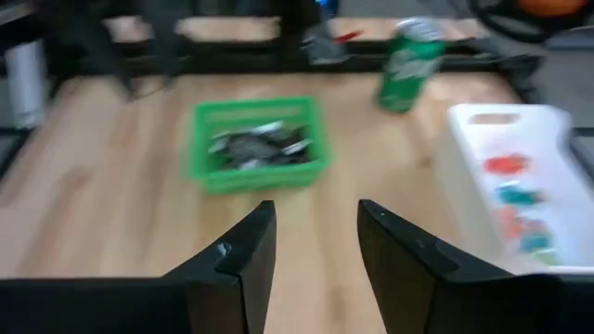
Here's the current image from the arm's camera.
Sideways, where's the green basket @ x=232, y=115 compared to the fingertips?
0.090 m to the left.

Range to the green basket?
0.386 m.

